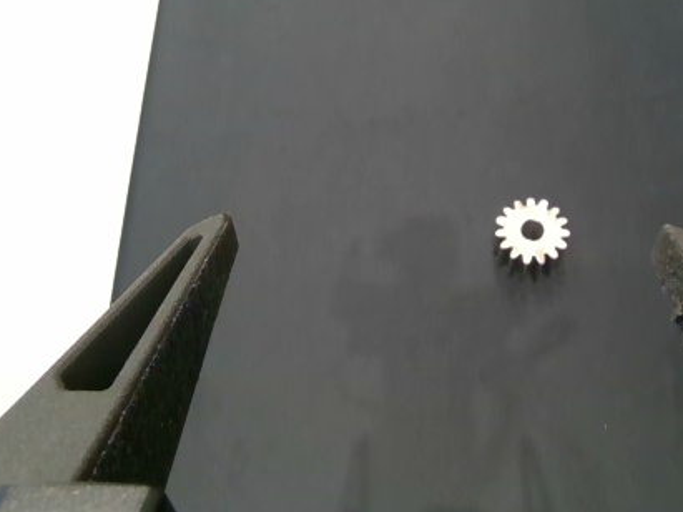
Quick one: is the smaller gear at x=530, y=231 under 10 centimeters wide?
yes
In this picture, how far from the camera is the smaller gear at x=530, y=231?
roughly 39 centimeters
